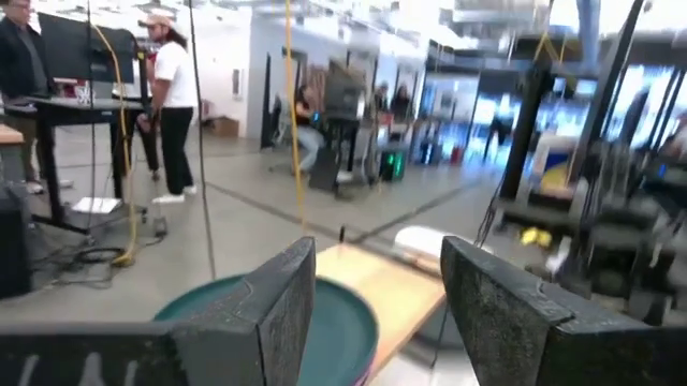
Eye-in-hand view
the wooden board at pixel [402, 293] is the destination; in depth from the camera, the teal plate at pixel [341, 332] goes farther
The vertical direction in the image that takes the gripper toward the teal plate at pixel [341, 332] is down.
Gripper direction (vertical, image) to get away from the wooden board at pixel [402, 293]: up.
